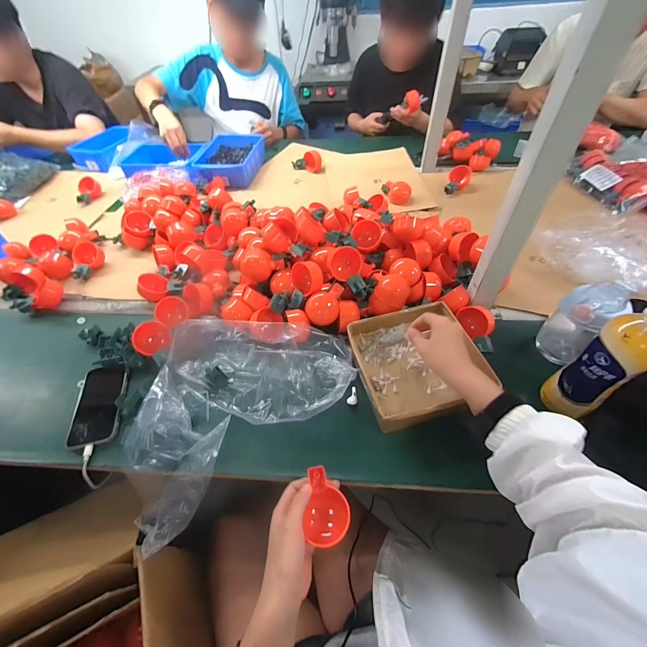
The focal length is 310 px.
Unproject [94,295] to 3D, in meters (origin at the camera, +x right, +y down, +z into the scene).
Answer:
(-0.524, -0.063, 0.703)

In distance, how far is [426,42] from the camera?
103.6 cm

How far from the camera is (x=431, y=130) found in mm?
913

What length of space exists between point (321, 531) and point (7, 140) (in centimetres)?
159.9

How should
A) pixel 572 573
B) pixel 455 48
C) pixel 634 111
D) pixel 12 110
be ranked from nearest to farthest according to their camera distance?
pixel 572 573 → pixel 455 48 → pixel 634 111 → pixel 12 110

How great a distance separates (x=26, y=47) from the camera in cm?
109.1

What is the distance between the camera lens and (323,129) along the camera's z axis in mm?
1976

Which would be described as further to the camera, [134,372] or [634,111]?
[634,111]

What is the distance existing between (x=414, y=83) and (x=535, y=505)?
1361 mm

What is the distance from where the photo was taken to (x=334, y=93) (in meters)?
1.69

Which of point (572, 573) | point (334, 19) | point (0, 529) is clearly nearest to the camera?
point (572, 573)

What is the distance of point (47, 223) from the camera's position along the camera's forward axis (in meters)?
1.00

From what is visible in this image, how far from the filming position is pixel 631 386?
43.9 cm

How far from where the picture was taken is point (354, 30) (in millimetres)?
1830

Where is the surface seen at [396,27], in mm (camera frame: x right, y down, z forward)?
(251, -1015, 1051)

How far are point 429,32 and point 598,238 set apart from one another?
0.88m

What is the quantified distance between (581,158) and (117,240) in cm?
136.2

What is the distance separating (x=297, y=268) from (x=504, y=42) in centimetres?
218.3

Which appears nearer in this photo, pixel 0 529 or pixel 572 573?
pixel 572 573

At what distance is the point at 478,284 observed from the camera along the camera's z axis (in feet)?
1.79

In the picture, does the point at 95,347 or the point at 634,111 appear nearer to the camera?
the point at 95,347

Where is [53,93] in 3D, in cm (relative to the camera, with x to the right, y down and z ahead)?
(-105.2, -89.9, 119.6)

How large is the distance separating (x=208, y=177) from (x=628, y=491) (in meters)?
1.15
